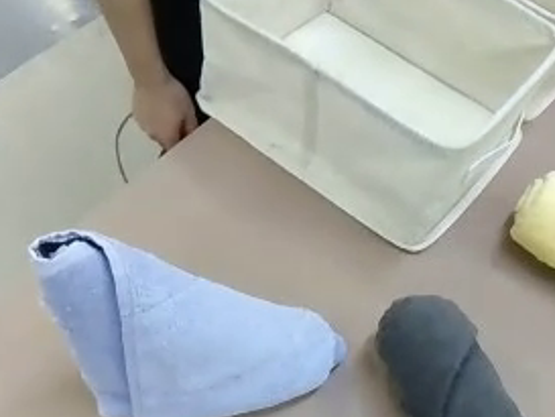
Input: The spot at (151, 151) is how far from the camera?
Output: 184.3 centimeters
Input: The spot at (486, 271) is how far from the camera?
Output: 65.2 centimeters
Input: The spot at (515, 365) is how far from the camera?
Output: 59.9 centimeters
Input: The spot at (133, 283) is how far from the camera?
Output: 42.4 centimeters
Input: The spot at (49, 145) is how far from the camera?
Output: 182.9 centimeters
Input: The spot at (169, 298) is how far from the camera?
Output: 44.8 centimeters
